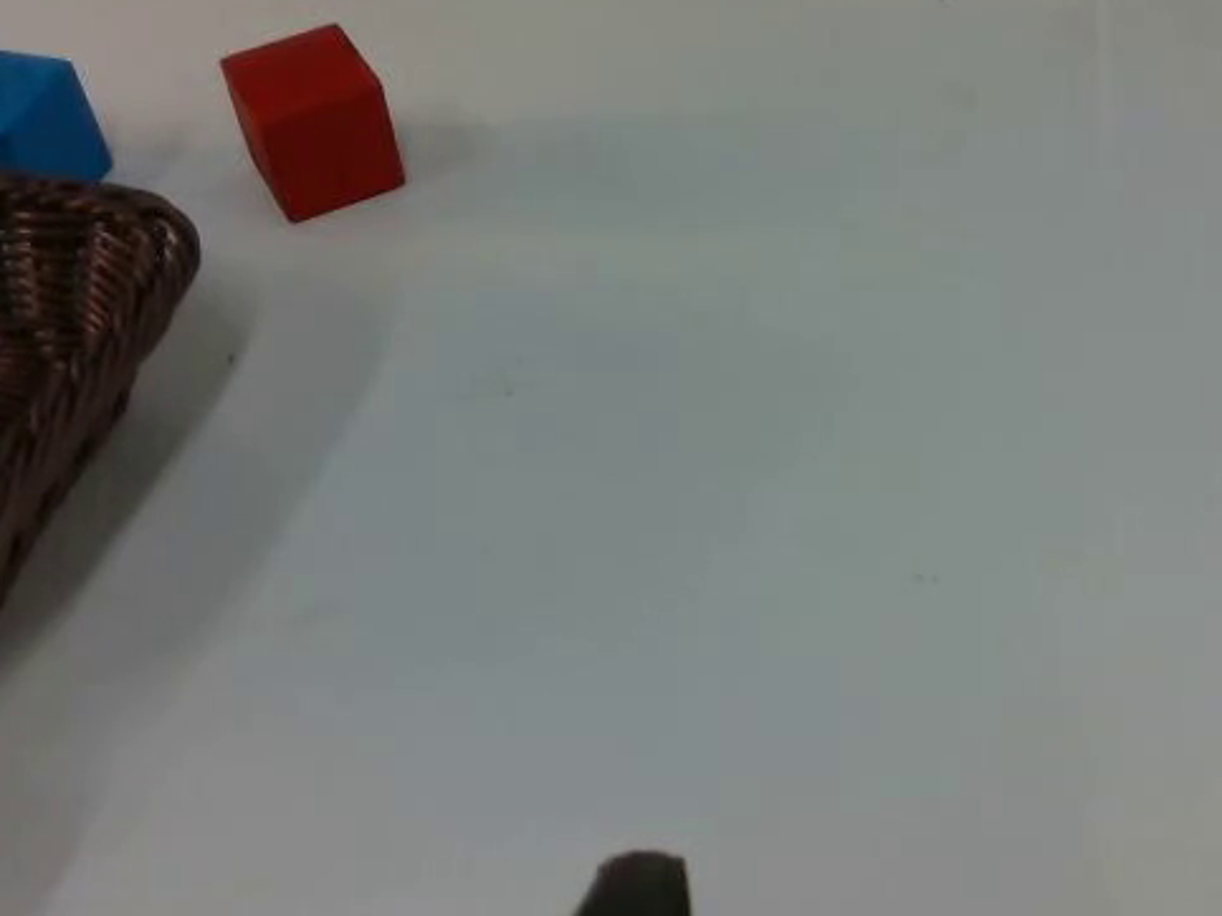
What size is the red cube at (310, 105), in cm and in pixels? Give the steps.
Real size ≈ 6.5 cm
Opposite edges: (288, 38), (343, 203)
Size in pixels = √((343 − 288)² + (203 − 38)²) = 174 px
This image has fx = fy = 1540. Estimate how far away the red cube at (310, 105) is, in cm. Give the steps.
Distance = focal length × real size ÷ size in pixels = 1540 × 6.5 ÷ 174 = 57.5 cm
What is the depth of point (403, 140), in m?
0.65
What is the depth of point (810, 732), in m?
0.45
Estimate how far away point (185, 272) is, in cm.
50.2
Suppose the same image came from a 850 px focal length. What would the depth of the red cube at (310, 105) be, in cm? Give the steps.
Distance = focal length × real size ÷ size in pixels = 850 × 6.5 ÷ 174 = 31.8 cm
